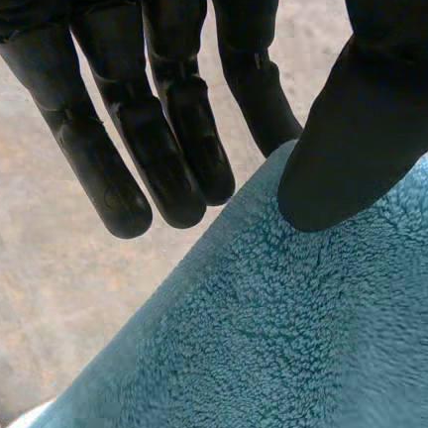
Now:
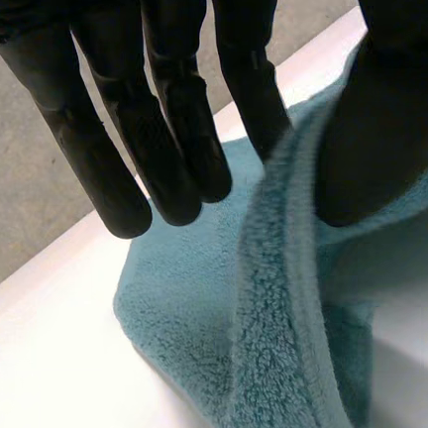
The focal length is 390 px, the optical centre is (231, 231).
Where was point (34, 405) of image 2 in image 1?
out of view
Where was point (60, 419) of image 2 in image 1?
out of view
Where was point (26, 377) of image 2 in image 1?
out of view
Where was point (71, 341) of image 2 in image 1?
out of view
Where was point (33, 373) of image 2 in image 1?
out of view
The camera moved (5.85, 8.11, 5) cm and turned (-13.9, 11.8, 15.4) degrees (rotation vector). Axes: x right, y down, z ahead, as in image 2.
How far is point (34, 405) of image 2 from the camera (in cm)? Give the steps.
Same point in image 1: out of view, so can't triangulate
Estimated depth ≈ 30.7 cm
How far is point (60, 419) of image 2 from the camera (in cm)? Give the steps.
Same point in image 1: out of view, so can't triangulate
Estimated depth ≈ 27.8 cm
